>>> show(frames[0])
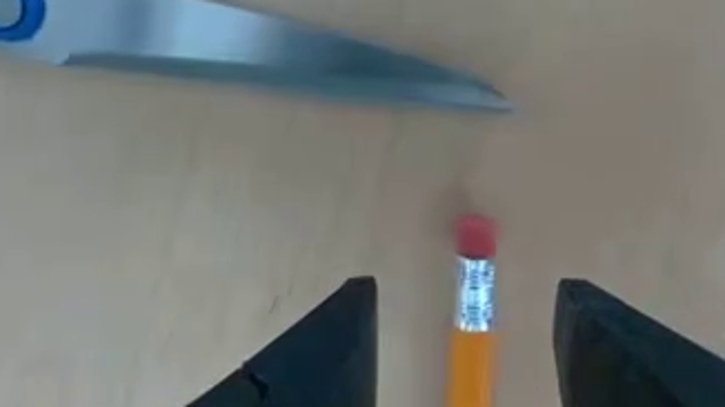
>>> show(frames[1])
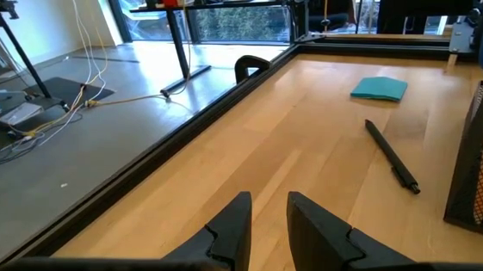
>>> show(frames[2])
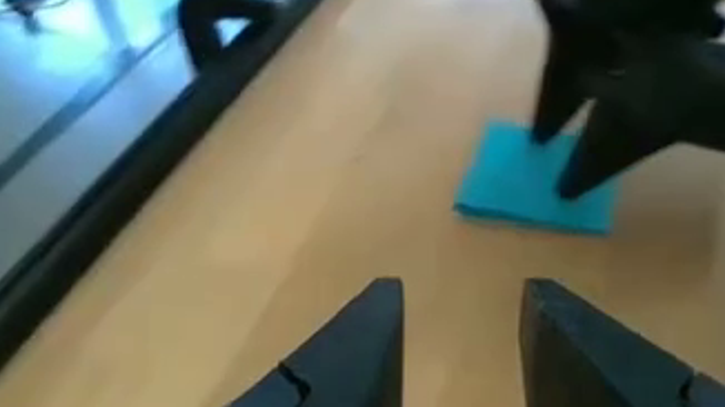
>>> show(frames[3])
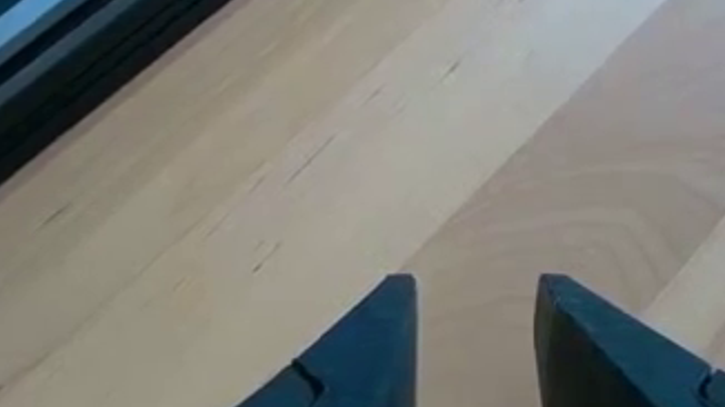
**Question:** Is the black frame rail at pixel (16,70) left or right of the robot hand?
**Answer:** left

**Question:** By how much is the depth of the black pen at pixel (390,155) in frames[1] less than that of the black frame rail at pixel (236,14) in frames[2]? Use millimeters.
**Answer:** 172 mm

